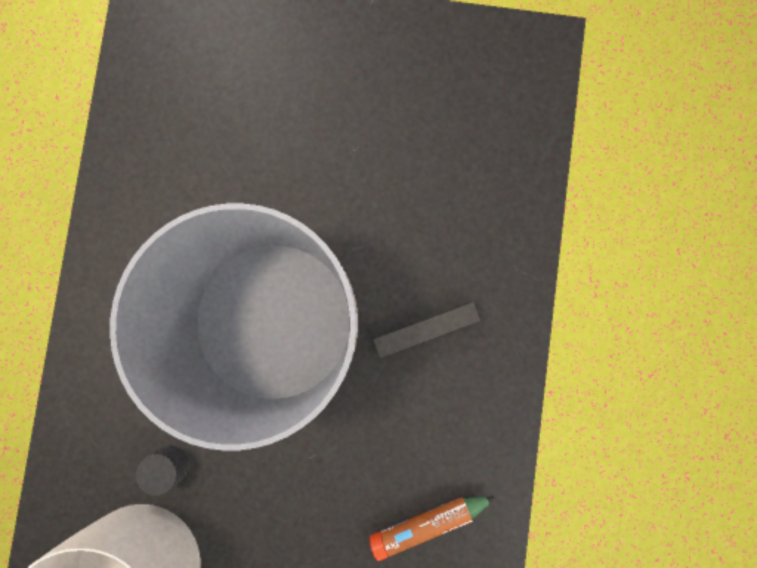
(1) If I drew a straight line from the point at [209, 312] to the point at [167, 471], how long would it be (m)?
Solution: 0.12 meters.
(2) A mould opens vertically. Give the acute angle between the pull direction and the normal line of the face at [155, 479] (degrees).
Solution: 0°.
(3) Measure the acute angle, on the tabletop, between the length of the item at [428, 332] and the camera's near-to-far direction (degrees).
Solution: 72°.
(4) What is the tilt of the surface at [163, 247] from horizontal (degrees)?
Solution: 89°.
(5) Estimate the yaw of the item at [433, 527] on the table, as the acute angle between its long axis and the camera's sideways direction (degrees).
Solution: 22°.
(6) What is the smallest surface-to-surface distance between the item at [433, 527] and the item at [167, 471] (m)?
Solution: 0.15 meters.
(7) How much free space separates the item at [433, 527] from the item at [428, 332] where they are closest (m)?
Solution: 0.12 meters.
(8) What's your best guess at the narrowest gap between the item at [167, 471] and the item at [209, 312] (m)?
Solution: 0.06 meters.
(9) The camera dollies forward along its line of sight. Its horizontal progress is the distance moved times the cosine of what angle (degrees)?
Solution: 86°.
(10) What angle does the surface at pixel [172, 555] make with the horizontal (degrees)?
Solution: 87°.
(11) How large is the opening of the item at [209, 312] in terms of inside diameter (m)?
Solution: 0.13 meters.
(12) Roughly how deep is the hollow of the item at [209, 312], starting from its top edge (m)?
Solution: 0.10 meters.
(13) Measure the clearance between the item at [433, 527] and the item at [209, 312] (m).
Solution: 0.11 meters.
